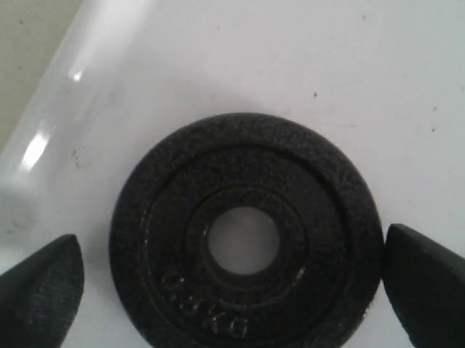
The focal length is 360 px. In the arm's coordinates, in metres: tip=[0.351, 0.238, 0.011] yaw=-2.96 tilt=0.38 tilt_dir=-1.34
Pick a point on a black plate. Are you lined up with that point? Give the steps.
Black plate: pixel (247, 156)
Spot straight below the gripper: (229, 247)
Gap right in the image ≈ 0.005 m
Gap up in the image ≈ 0.034 m
Image right, in the arm's axes = (cos(yaw), sin(yaw)) = (cos(-2.96), sin(-2.96)) = (-0.984, -0.181)
Image up, in the arm's axes = (-sin(yaw), cos(yaw)) = (0.181, -0.984)
Move = gap right × image right + gap up × image up = 0.005 × (-0.984, -0.181) + 0.034 × (0.181, -0.984) = (0.001, -0.034) m
Goal = tip + move = (0.351, 0.238) + (0.001, -0.034) = (0.352, 0.204) m
Distance to move = √(0.001² + (-0.034)²) = 0.034 m
Lined up (within 0.02 m)? 0.034 ≥ 0.02, so no
